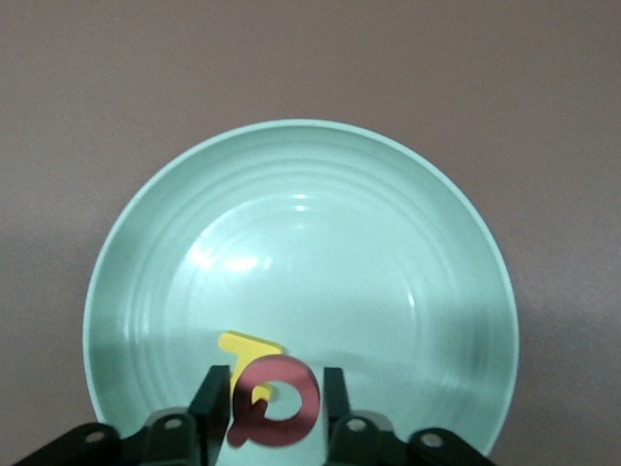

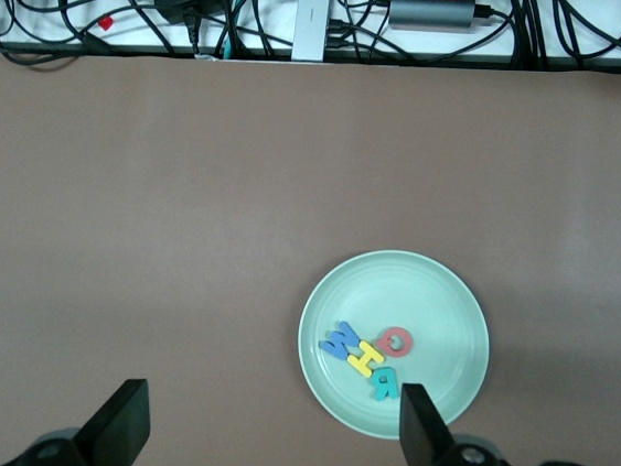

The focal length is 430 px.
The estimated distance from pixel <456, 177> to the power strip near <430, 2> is 20.0 cm.
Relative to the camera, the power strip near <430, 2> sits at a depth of 48.8 cm.
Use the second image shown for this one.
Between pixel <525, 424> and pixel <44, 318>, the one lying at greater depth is pixel <44, 318>.
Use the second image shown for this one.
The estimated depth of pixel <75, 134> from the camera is 55.2 cm.
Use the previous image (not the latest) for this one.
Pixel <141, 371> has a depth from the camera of 20.8 cm.
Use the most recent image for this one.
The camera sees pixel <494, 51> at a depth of 49.9 cm.
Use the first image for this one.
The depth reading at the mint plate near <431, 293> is 21.0 cm.
